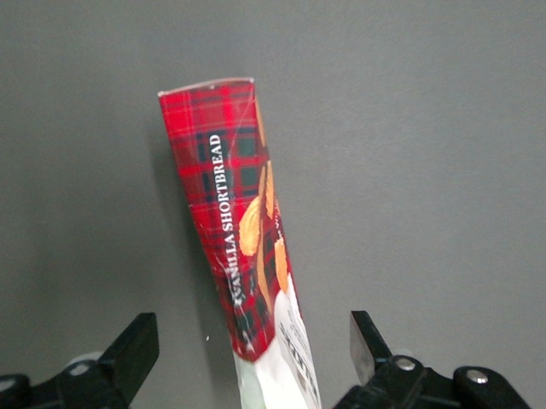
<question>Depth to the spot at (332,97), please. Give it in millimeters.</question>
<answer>About 246 mm</answer>
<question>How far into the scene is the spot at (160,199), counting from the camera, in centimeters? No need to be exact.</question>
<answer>About 25 cm</answer>
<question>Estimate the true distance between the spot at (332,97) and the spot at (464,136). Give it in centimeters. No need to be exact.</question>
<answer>About 11 cm</answer>
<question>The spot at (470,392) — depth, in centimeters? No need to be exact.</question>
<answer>About 9 cm</answer>
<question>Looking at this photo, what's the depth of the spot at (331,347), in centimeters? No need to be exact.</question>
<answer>About 27 cm</answer>
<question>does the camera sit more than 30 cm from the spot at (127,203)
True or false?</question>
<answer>False</answer>
